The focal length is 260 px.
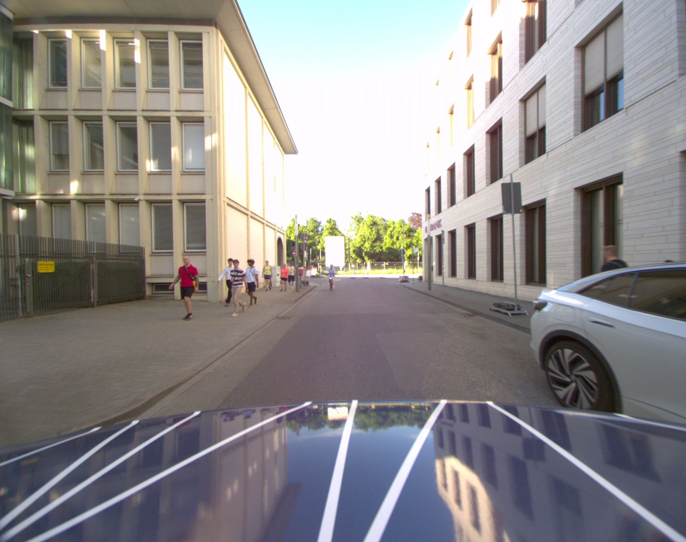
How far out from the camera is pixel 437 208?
19112 millimetres

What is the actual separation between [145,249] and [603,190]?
612 inches

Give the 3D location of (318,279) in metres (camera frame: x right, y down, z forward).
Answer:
(-2.71, 0.98, 31.19)

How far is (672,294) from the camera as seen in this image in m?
1.95

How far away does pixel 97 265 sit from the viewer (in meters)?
8.91

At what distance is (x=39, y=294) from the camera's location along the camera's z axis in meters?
7.26

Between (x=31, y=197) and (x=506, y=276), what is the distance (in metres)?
19.2

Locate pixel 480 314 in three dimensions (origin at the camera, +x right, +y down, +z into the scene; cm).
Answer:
(451, 139, 828)

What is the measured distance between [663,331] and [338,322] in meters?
6.69

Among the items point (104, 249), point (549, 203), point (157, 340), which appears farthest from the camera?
point (104, 249)

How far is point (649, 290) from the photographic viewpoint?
2.14 meters

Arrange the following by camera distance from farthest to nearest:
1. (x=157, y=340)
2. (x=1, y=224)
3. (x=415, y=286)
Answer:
(x=415, y=286)
(x=1, y=224)
(x=157, y=340)

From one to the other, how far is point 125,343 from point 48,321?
3.48 metres

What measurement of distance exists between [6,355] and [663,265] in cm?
1278

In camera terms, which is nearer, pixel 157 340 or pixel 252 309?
pixel 157 340

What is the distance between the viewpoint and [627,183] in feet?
19.0

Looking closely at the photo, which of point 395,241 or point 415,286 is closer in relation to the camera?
point 415,286

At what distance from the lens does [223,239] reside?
1109 centimetres

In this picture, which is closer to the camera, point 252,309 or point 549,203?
point 549,203

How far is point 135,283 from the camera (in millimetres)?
10522

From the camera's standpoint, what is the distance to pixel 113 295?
947 cm

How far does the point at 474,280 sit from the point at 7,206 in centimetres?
2066

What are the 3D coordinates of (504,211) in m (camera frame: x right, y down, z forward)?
(4.55, -1.67, 7.10)
